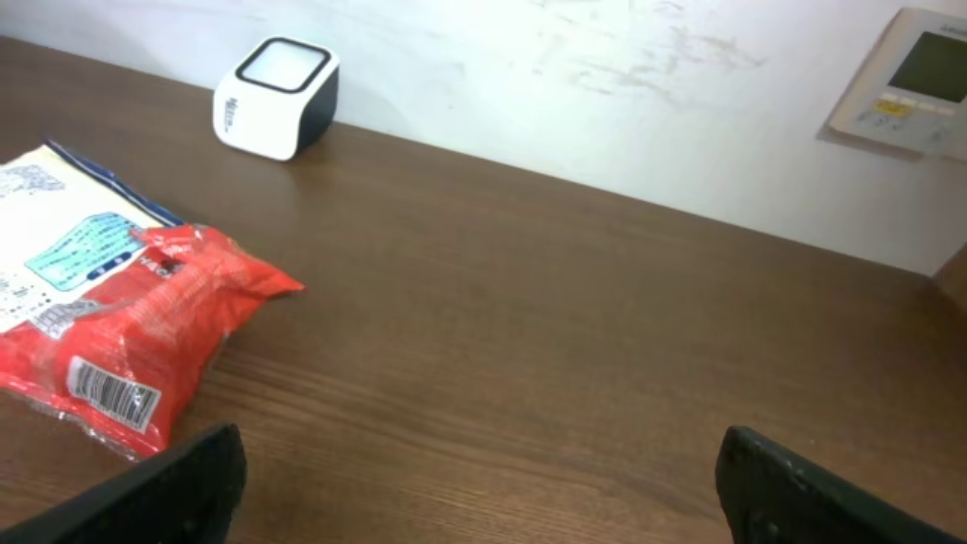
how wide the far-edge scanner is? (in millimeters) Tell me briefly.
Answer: 116 mm, roughly.
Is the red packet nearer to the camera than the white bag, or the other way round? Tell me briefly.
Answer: Pretty sure it's the red packet.
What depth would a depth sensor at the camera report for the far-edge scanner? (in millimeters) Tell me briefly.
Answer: Looks like 475 mm.
